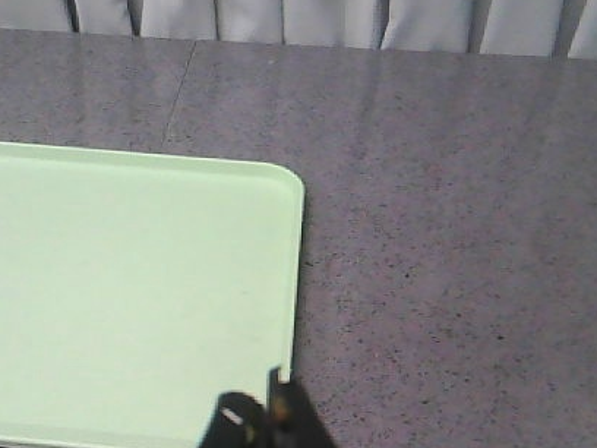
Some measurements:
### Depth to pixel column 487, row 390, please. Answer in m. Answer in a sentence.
Along the camera's viewing axis, pixel column 487, row 390 is 0.397 m out.

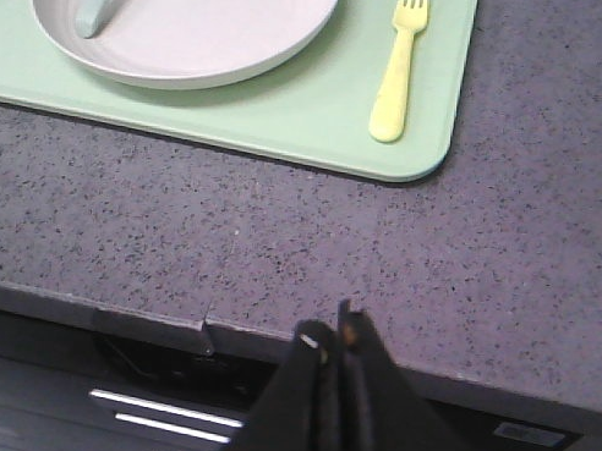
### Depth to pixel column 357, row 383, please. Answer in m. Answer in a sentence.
Along the camera's viewing axis, pixel column 357, row 383 is 0.089 m out.

